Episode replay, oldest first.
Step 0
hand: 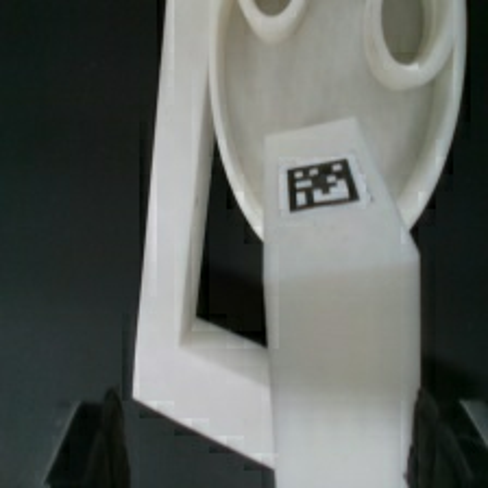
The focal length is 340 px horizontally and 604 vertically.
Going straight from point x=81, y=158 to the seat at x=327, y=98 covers 5.1 inches.
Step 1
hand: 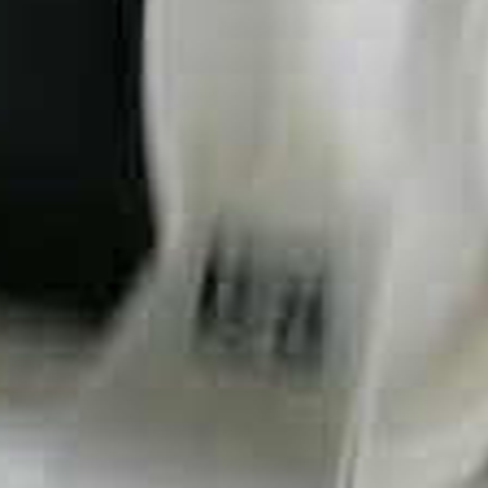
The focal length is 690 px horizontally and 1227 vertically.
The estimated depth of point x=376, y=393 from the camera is 6.5 inches.
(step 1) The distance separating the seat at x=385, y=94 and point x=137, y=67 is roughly 2.3 inches.
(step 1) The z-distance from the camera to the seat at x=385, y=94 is 6.2 inches.
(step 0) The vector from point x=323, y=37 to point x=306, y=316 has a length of 3.6 inches.
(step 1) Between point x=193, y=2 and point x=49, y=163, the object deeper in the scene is point x=49, y=163.
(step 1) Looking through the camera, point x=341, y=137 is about 6.3 inches away.
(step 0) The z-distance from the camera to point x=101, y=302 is 7.6 inches.
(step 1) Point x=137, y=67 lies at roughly 6.6 inches from the camera.
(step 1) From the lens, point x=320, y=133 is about 6.3 inches away.
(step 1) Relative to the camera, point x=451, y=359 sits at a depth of 6.5 inches.
